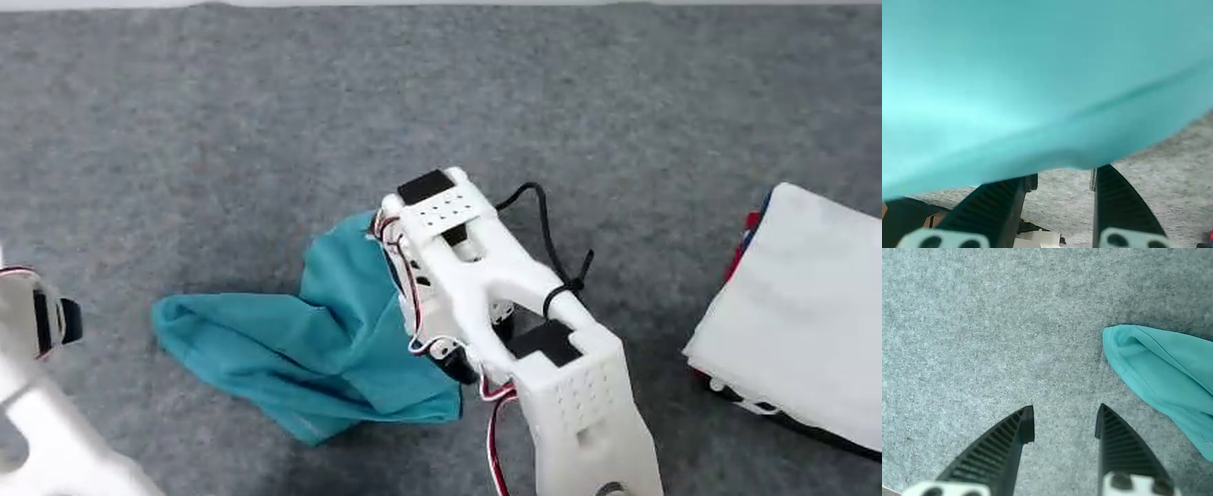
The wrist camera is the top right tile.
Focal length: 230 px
### Give me the depth of the spot at x=1128, y=156. Reply in plain English.
It's roughly 11.3 cm from the lens.

### What's the distance from my viewpoint to the spot at x=1174, y=205? Reply in plain English.
The camera is 16.1 cm from the spot at x=1174, y=205.

### Of the spot at x=968, y=220 and the spot at x=1189, y=189, which lies nearer to the camera? Reply in plain English.
Looks like the spot at x=968, y=220.

